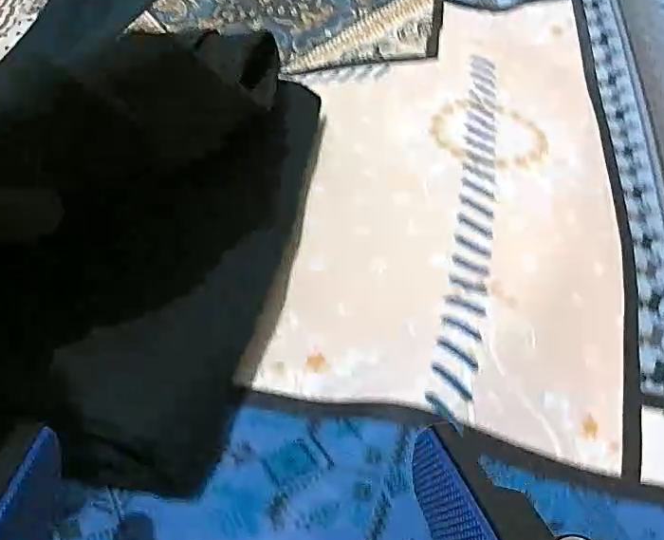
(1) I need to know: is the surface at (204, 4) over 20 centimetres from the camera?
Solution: yes
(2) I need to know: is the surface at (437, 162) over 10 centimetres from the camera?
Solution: yes
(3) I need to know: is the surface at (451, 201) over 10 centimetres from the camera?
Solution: yes
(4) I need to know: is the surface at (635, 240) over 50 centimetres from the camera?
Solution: no
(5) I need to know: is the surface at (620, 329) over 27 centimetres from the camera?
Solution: no
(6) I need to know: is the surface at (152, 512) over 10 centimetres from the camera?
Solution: yes
